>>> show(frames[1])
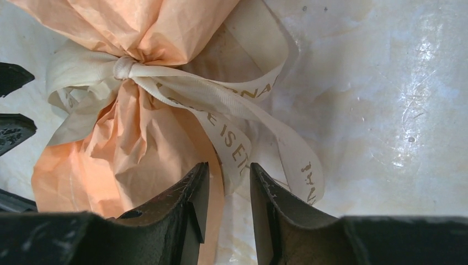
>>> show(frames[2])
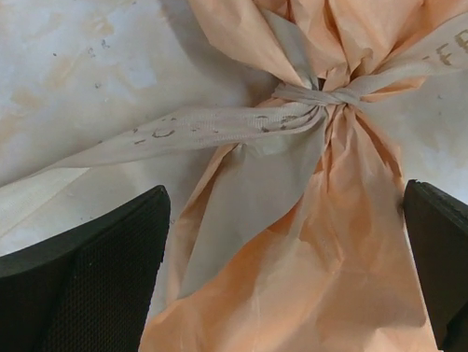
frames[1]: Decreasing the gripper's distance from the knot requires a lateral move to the left.
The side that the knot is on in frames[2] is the right.
